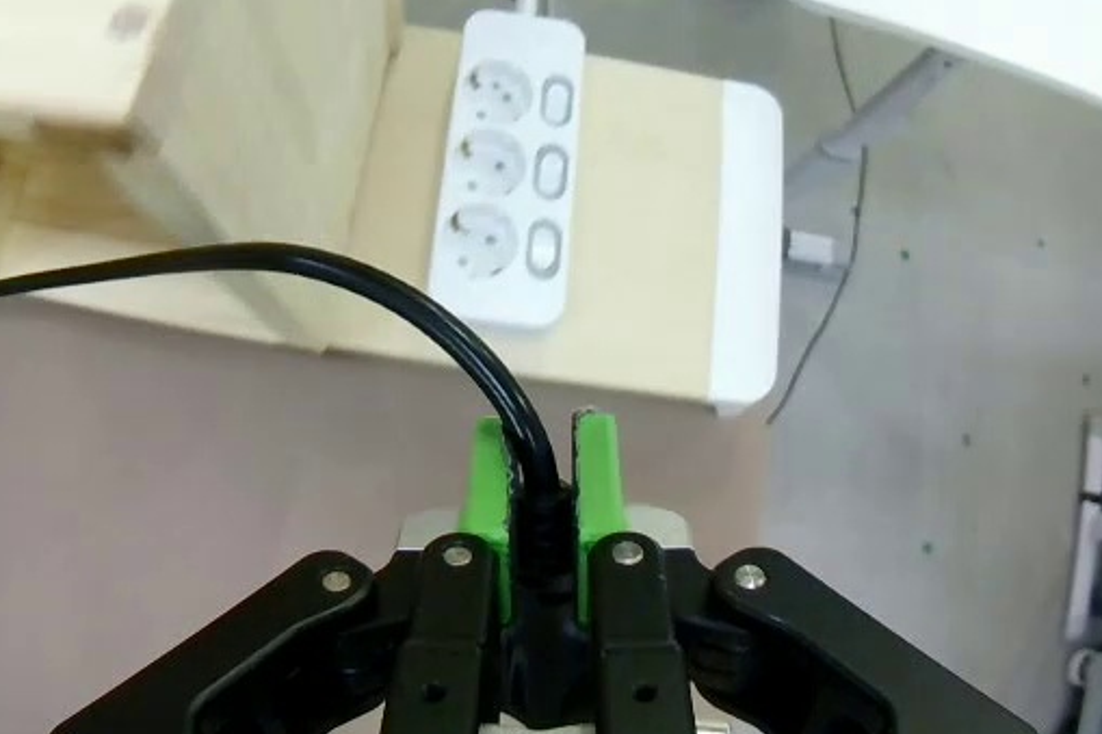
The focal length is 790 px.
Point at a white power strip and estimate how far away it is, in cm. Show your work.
Pixel: (501, 243)
Endpoints: (444, 163), (575, 175)
Apparent span = sqrt((575 - 444)^2 + (175 - 163)^2) = 132 px
Actual span: about 6.9 cm
Distance = focal length * actual span / apparent span = 790 * 6.9 / 132 = 41.3 cm
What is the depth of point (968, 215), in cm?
155.1
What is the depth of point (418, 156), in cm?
44.5
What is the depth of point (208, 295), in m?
0.384
